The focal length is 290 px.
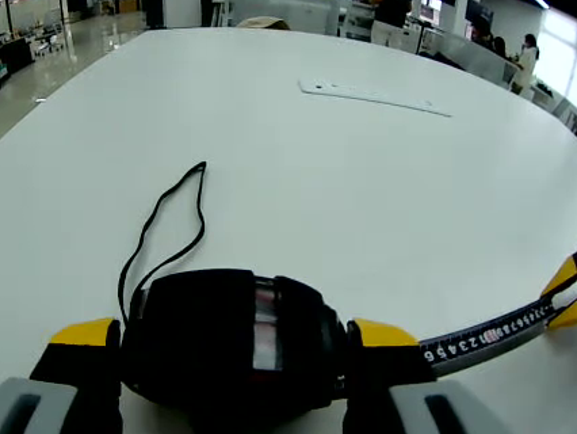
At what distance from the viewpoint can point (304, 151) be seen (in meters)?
0.286

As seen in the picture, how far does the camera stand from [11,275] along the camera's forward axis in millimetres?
131

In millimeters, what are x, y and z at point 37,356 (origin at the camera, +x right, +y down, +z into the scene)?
(-144, 90, 105)

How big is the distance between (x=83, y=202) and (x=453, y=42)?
1.927m

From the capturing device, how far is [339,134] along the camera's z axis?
32.3cm

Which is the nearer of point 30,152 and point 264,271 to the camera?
point 264,271

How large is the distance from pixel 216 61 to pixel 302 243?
44.4 cm

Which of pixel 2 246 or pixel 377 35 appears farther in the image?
pixel 377 35

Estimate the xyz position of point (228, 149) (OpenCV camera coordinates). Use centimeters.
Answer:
(-5.9, -6.6, 27.1)

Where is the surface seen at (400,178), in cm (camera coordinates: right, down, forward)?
(11.7, -3.8, 28.0)

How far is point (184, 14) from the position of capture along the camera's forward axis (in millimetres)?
3644

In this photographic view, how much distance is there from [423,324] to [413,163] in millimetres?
197

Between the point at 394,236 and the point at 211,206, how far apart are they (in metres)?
0.148

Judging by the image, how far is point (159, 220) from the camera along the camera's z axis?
197mm

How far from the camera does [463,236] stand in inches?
9.15

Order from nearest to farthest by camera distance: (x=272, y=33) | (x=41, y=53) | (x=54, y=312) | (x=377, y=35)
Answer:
(x=54, y=312) < (x=272, y=33) < (x=377, y=35) < (x=41, y=53)

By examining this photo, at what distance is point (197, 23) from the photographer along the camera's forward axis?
383.6 centimetres

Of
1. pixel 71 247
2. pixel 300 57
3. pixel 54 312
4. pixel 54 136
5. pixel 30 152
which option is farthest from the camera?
pixel 300 57

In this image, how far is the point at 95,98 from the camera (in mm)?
330

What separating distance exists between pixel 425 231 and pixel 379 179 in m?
0.071

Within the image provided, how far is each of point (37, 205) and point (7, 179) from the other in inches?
3.23

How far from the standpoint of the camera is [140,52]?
20.41 inches

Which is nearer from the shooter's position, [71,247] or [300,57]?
[71,247]
